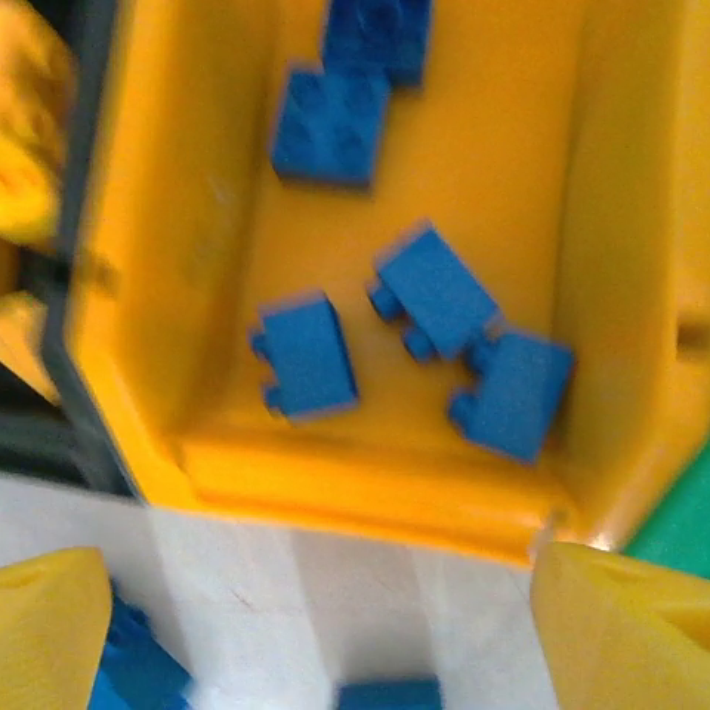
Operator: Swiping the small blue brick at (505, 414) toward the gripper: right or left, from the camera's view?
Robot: left
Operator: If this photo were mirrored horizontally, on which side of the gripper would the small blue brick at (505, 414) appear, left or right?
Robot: left
